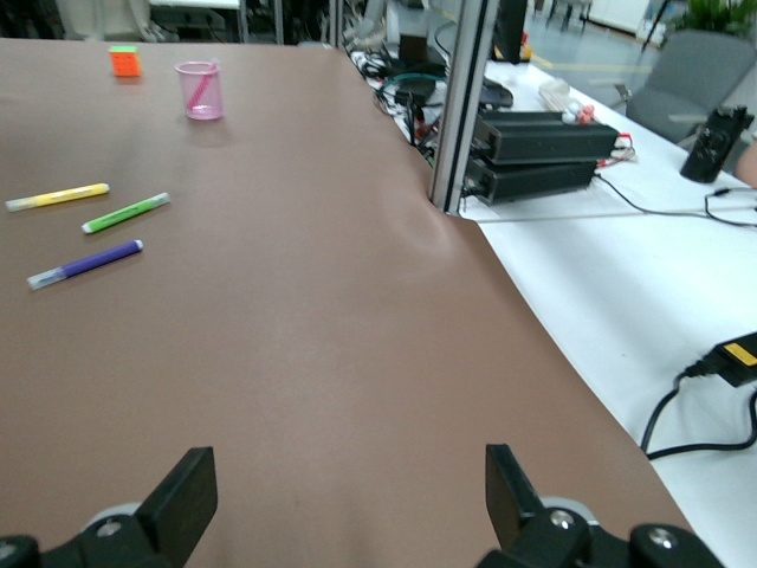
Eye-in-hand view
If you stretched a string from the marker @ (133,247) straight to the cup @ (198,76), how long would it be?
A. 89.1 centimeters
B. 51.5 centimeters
B
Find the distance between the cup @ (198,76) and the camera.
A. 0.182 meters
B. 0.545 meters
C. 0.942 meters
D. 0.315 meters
C
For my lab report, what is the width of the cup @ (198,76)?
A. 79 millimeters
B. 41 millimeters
A
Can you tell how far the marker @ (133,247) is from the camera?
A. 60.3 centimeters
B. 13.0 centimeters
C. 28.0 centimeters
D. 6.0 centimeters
A
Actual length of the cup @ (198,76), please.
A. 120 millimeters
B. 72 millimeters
A
